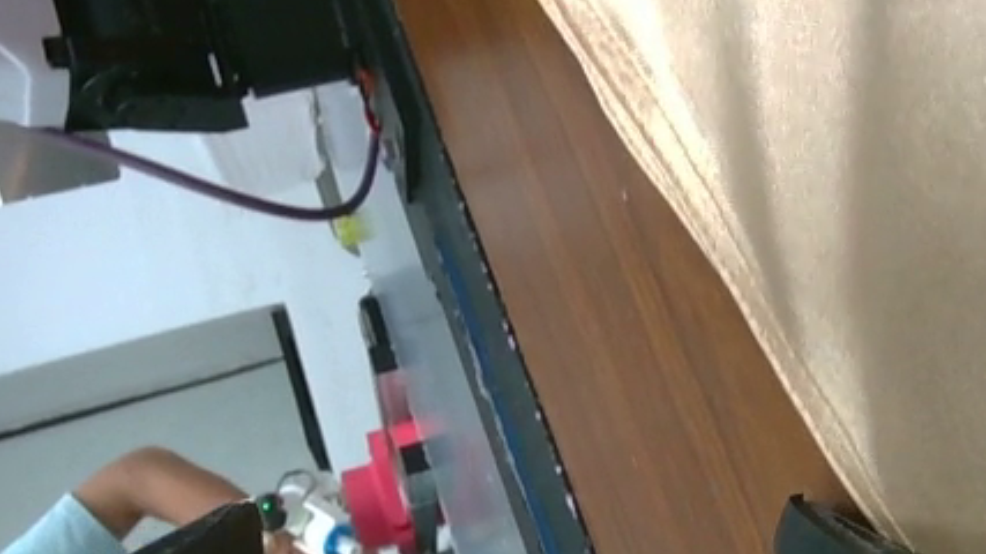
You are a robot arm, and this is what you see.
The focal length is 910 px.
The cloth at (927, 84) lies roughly 0.087 m from the fingertips.
